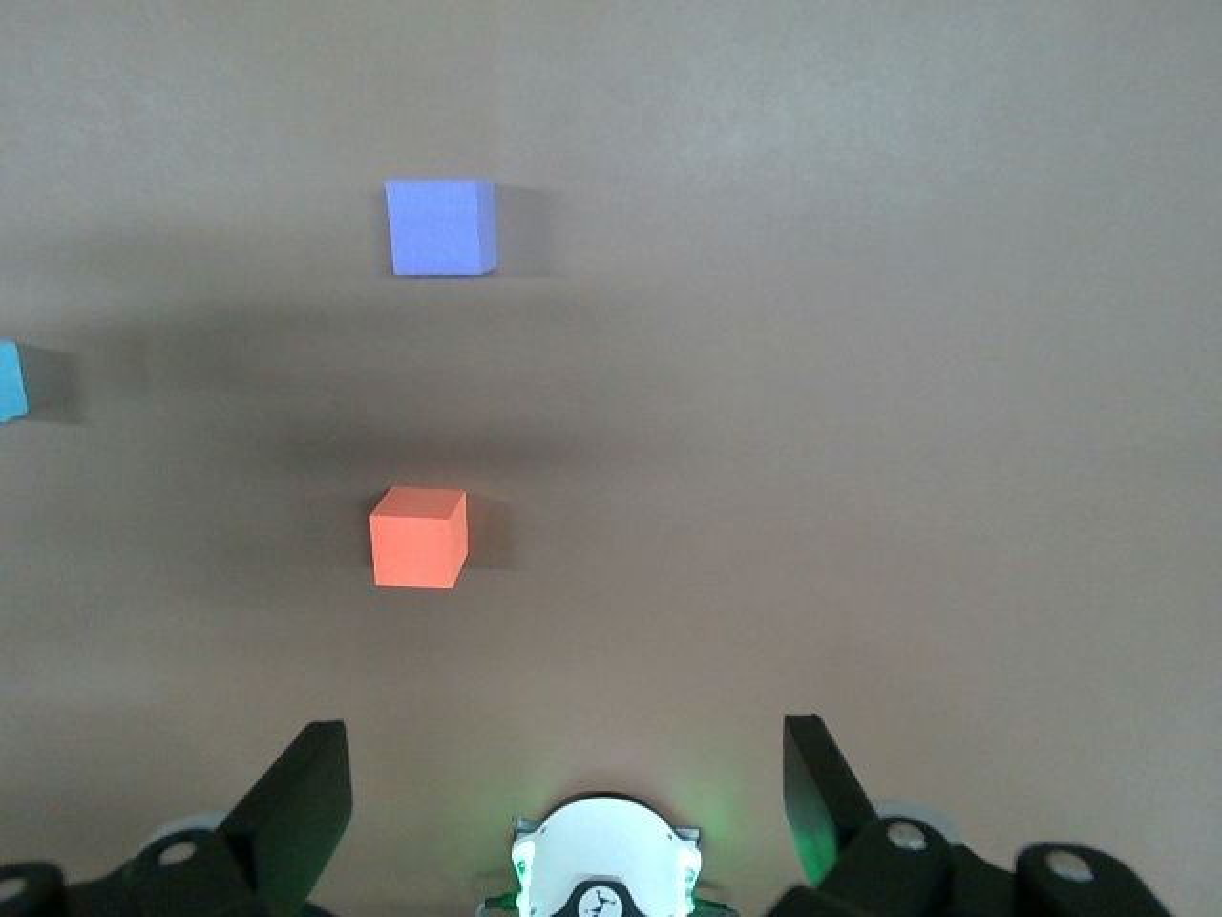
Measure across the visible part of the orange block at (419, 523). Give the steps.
Physical size ≈ 8.0 cm
Endpoints: (419, 488), (419, 587)
Size in pixels = 587 - 488 = 99 px
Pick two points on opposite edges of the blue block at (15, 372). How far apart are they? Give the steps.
Physical size ≈ 6.0 cm
Endpoints: (15, 344), (15, 419)
Size in pixels = 419 - 344 = 75 px
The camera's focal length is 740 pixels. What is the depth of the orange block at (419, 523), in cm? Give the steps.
Depth = focal length · physical size / size in pixels = 740 · 8.0 / 99 = 59.8 cm
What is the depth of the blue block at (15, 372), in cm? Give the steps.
Depth = focal length · physical size / size in pixels = 740 · 6.0 / 75 = 59.2 cm
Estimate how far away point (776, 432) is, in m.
0.585
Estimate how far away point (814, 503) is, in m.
0.604
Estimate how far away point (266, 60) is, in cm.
51.0
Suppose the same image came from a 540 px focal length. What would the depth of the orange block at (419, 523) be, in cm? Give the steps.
Depth = focal length · physical size / size in pixels = 540 · 8.0 / 99 = 43.6 cm
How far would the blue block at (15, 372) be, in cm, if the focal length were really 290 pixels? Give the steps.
Depth = focal length · physical size / size in pixels = 290 · 6.0 / 75 = 23.2 cm
